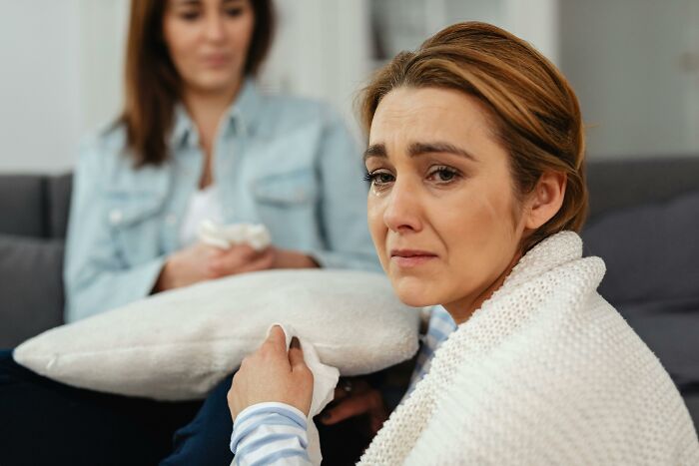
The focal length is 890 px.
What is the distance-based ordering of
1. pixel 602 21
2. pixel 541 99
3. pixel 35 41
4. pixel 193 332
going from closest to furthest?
pixel 541 99 → pixel 193 332 → pixel 35 41 → pixel 602 21

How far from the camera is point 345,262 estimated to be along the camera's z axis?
1928 millimetres

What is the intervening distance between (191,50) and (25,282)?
0.64m

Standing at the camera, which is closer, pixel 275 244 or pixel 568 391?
pixel 568 391

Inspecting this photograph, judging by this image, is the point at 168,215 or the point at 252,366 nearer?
the point at 252,366

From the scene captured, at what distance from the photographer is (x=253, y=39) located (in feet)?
7.14

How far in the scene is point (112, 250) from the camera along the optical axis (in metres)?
2.05

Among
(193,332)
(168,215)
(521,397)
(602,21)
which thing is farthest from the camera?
(602,21)

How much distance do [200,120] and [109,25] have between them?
139 cm

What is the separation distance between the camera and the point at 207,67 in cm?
206

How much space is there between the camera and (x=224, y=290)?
4.39 feet

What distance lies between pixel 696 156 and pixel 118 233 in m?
1.42

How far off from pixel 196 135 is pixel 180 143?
4cm

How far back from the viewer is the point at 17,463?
122 cm

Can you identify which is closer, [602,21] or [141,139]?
[141,139]

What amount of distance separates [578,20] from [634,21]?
271 mm

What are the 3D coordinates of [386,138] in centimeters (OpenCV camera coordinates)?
(4, -11, 105)

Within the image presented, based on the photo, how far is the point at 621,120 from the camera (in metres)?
4.41

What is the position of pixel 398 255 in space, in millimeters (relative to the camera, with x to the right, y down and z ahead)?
(58, 27, 1043)

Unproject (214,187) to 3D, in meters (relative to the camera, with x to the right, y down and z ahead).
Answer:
(-0.32, -0.11, 2.08)

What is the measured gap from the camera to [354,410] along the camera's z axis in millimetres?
1288

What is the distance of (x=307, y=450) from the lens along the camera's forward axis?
1.03m

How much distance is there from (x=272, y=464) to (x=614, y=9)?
390 centimetres
